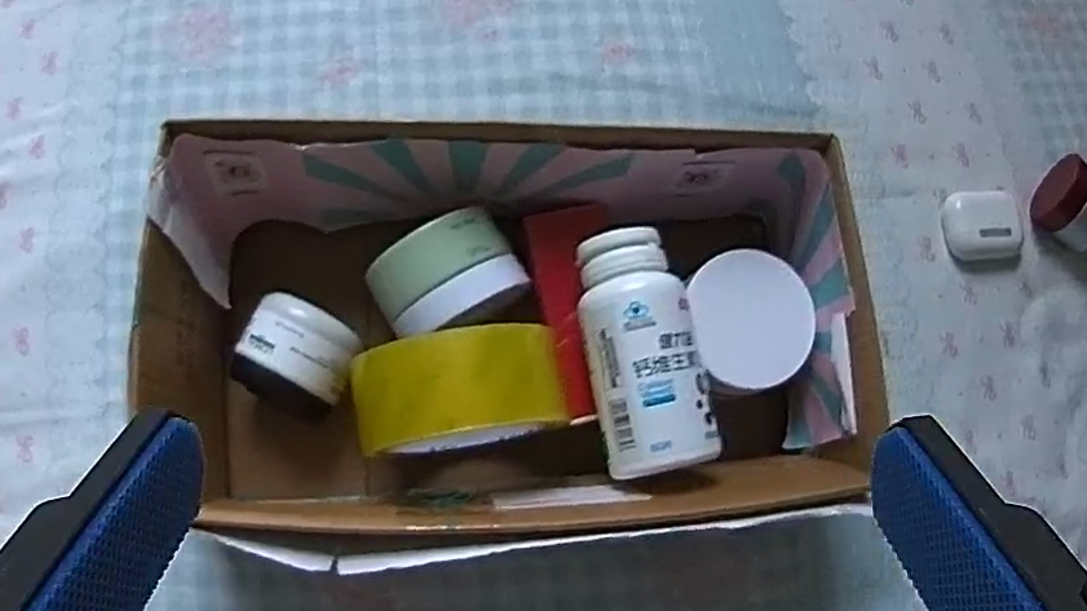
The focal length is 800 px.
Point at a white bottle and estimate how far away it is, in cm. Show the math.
Pixel: (652, 384)
Endpoints: (616, 228), (668, 470)
Size in pixels = √((668 - 616)² + (470 - 228)²) = 248 px
Real size ≈ 10.8 cm
Distance = focal length × real size / size in pixels = 800 × 10.8 / 248 = 34.8 cm
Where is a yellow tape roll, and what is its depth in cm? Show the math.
Pixel: (450, 390)
Endpoints: (354, 409), (556, 369)
Size in pixels = √((556 - 354)² + (409 - 369)²) = 206 px
Real size ≈ 8.8 cm
Distance = focal length × real size / size in pixels = 800 × 8.8 / 206 = 34.2 cm
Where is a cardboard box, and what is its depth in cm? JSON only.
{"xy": [256, 203], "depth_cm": 39.3}
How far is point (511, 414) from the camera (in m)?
0.312
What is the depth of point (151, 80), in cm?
44.4
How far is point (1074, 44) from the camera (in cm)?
51.9
